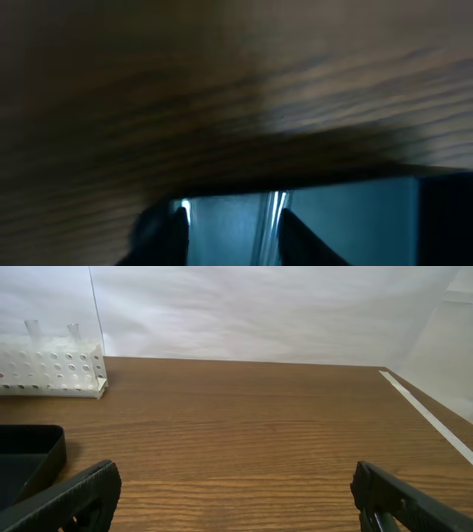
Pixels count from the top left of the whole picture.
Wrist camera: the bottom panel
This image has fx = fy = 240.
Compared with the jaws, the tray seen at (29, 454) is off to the left.
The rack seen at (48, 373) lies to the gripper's left.
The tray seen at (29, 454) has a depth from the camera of 312 millimeters.
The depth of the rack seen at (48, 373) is 407 millimeters.
